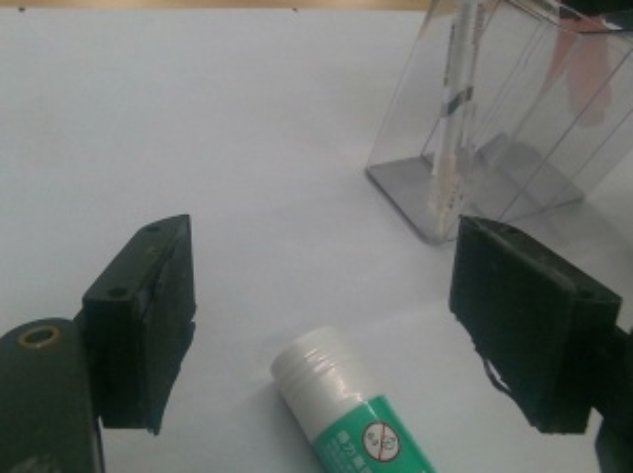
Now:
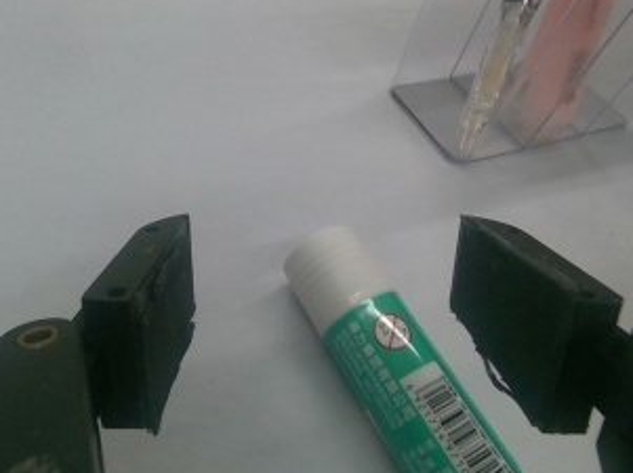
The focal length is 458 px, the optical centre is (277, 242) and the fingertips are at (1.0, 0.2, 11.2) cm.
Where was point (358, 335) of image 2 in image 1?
[348, 445]
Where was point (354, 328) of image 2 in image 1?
[343, 439]
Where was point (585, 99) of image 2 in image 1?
[549, 176]
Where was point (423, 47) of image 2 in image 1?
[397, 126]
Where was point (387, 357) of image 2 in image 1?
[378, 469]
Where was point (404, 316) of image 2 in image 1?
[392, 423]
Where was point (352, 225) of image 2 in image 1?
[336, 321]
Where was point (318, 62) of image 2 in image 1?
[296, 142]
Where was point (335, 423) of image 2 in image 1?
out of view
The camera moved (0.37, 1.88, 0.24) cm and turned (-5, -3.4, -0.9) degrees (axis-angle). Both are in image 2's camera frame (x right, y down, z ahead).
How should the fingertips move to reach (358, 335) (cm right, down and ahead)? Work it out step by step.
Same point in image 1: (348, 445)
Lens distortion: small
Corrected for the turn = (348, 445) rotated by (5, 3.4, 0.9) degrees = (370, 402)
Shift in y = 402 − 335 = 67 px
Pixels from centre = 402 − 242 = 160 px
Depth = (focal length × move down − pixels from centre × move ahead) ÷ shift = (458 × 1.88 − 160 × 0.24) ÷ 67 = (861.04 − 38.4) ÷ 67 = 822.64 ÷ 67 = 12.3 cm
Right of the camera = (x − centre x) × depth ÷ focal length = (358 − 277) × 12.3 ÷ 458 = 2.2 cm
Down from the camera = (y − centre y) × depth ÷ focal length = (335 − 242) × 12.3 ÷ 458 = 2.5 cm
From the fingertips = (right, down, depth) − fingertips = (2.2, 2.5, 12.3) − (1.0, 0.2, 11.2) = (1.2, 2.3, 1.1) cm
Would closing now pinch that exact spot? no
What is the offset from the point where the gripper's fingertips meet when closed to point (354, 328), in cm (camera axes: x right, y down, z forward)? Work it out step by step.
Same point in image 1: (343, 439)
Lens distortion: small
Corrected for the turn = (343, 439) rotated by (5, 3.4, 0.9) degrees = (366, 396)
Shift in y = 396 − 328 = 68 px
Pixels from centre = 396 − 242 = 154 px
Depth = (focal length × move down − pixels from centre × move ahead) ÷ shift = (458 × 1.88 − 154 × 0.24) ÷ 68 = (861.04 − 36.96) ÷ 68 = 824.08 ÷ 68 = 12.1 cm
Right of the camera = (x − centre x) × depth ÷ focal length = (354 − 277) × 12.1 ÷ 458 = 2.0 cm
Down from the camera = (y − centre y) × depth ÷ focal length = (328 − 242) × 12.1 ÷ 458 = 2.3 cm
From the fingertips = (right, down, depth) − fingertips = (2.0, 2.3, 12.1) − (1.0, 0.2, 11.2) = (1.0, 2.1, 0.9) cm
Would closing now pinch that exact spot? no
